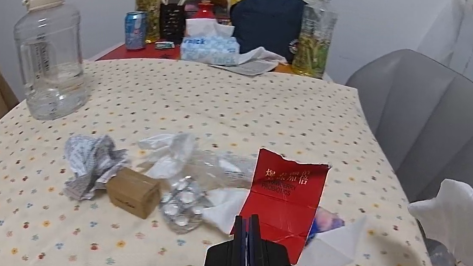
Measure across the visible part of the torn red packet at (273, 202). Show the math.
Physical size ~ 4.6 cm
Edge pixels: (248, 194), (315, 216)
Apparent size = sqrt((315 - 248)**2 + (216 - 194)**2) = 71 px
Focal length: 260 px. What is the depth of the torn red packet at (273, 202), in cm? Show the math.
Depth = focal length * physical size / apparent size = 260 * 4.6 / 71 = 16.8 cm
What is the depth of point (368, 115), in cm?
66.8
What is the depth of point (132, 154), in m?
0.307
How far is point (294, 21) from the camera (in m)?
0.632
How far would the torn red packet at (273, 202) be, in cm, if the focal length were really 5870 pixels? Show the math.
Depth = focal length * physical size / apparent size = 5870 * 4.6 / 71 = 380.3 cm
